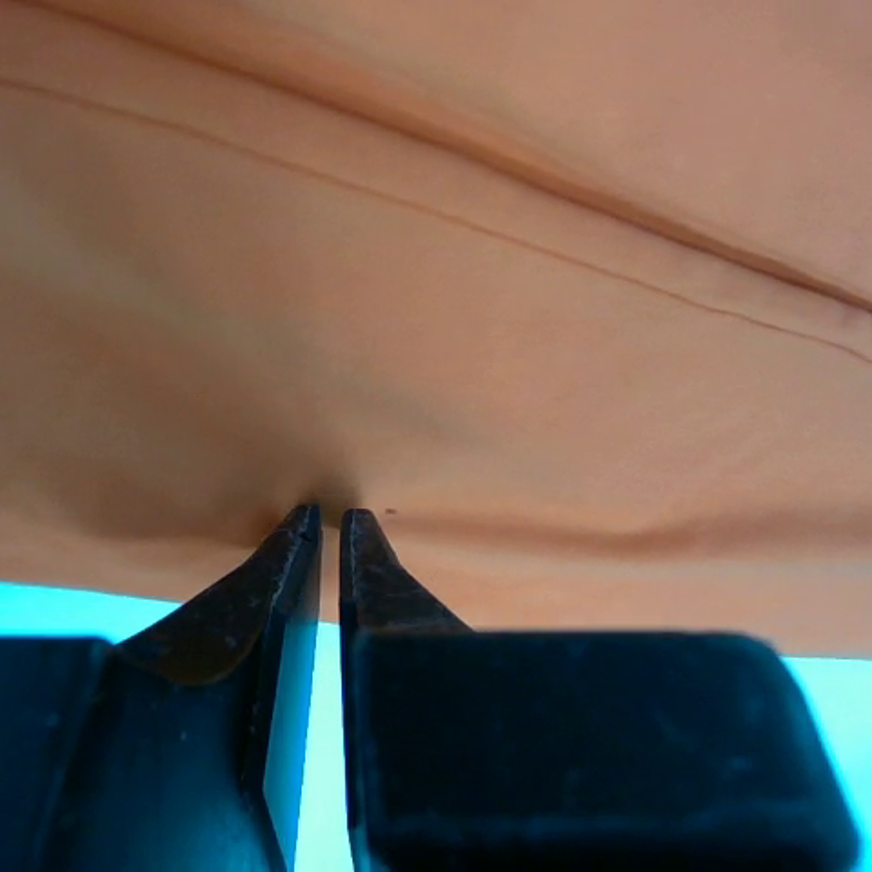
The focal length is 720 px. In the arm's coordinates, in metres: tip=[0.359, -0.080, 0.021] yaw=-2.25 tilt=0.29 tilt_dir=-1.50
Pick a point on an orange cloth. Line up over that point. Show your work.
Orange cloth: pixel (562, 286)
Where the gripper would land: (330, 520)
Offset right in the picture ≈ 0.045 m
Offset up in the picture ≈ 0.048 m
Picture right, in the arm's axes = (cos(yaw), sin(yaw)) = (cos(-2.25), sin(-2.25)) = (-0.628, -0.778)
Picture up, in the arm's axes = (-sin(yaw), cos(yaw)) = (0.778, -0.628)
Move = offset right × picture right + offset up × picture up = 0.045 × (-0.628, -0.778) + 0.048 × (0.778, -0.628) = (0.009, -0.065) m
New position = tip + move = (0.359, -0.080) + (0.009, -0.065) = (0.368, -0.145) m
Distance to move = √(0.009² + (-0.065)²) = 0.066 m
Already lined up (within 0.02 m)? 0.066 ≥ 0.02, so no
